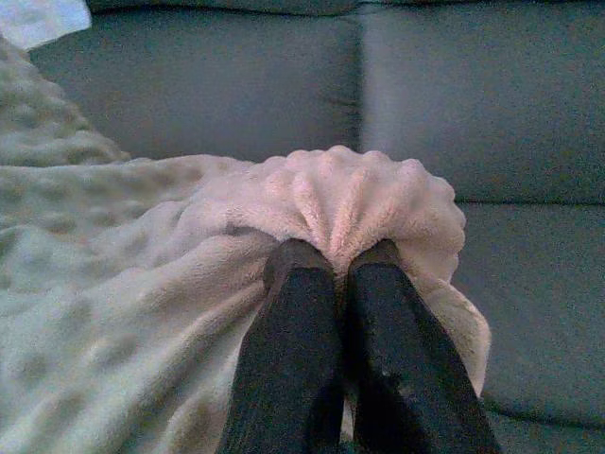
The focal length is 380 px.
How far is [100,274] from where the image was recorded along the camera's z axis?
0.12m

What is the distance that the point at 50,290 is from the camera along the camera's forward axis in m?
0.11

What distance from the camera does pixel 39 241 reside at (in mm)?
128

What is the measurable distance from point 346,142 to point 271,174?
0.49m

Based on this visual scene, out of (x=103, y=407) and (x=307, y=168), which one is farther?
(x=307, y=168)

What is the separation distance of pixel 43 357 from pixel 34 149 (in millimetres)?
117

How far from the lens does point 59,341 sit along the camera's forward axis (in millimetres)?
93

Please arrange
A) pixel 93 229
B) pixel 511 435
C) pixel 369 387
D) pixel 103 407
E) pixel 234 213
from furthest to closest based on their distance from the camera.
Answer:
pixel 511 435, pixel 93 229, pixel 234 213, pixel 103 407, pixel 369 387

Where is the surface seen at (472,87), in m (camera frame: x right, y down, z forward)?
(0.245, -0.194, 0.546)

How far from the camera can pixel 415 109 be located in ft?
1.85

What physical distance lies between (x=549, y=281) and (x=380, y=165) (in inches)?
17.84

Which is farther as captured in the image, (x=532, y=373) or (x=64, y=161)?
(x=532, y=373)

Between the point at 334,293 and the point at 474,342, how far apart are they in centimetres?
4.6

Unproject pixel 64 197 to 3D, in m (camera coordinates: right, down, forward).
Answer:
(-0.093, -0.010, 0.149)

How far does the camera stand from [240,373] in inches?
2.41

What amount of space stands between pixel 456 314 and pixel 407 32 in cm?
55.5

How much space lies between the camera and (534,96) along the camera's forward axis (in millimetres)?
542

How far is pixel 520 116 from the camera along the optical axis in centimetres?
54.9

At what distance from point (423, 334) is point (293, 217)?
0.05 meters

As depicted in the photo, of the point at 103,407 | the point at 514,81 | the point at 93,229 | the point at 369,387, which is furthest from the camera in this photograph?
the point at 514,81

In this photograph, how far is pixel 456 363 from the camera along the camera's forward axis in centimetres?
6.1

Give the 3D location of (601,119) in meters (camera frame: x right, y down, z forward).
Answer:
(0.431, -0.148, 0.546)

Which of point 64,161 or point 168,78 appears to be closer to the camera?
point 64,161
